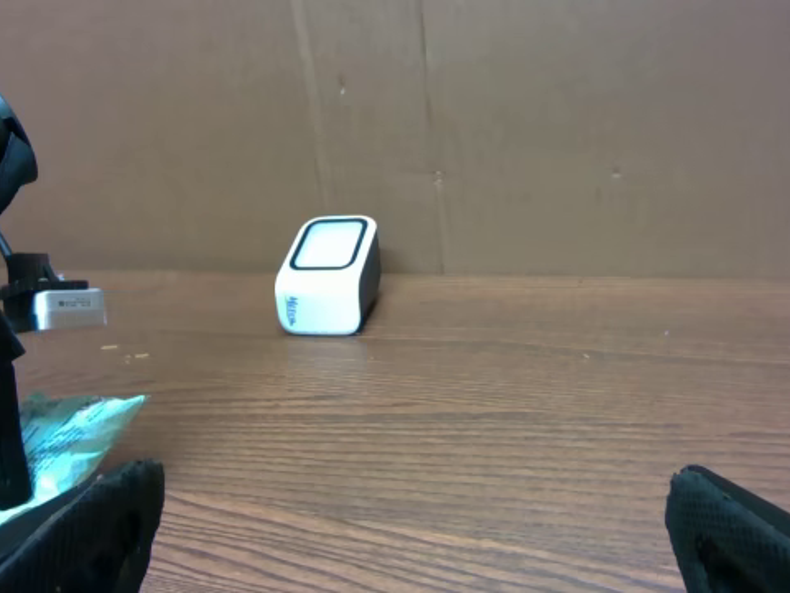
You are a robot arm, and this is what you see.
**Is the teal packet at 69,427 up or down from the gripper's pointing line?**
Down.

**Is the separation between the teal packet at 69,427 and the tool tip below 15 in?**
Yes.

